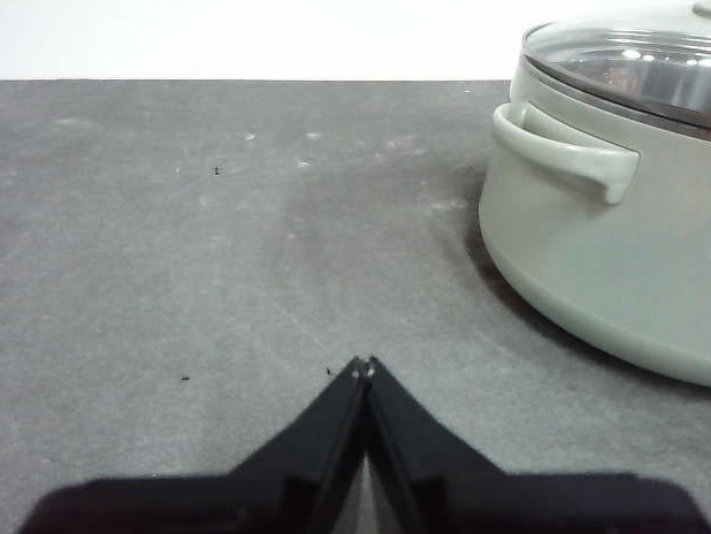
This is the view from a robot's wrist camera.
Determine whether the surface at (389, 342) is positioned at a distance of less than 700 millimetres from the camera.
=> Yes.
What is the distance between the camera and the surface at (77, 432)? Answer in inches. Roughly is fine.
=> 10 inches.
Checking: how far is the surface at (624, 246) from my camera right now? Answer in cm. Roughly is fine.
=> 24 centimetres.
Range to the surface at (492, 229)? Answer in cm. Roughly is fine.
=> 32 centimetres.
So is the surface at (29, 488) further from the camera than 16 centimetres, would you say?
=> Yes.
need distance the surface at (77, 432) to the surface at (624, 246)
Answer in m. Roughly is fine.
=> 0.26 metres.
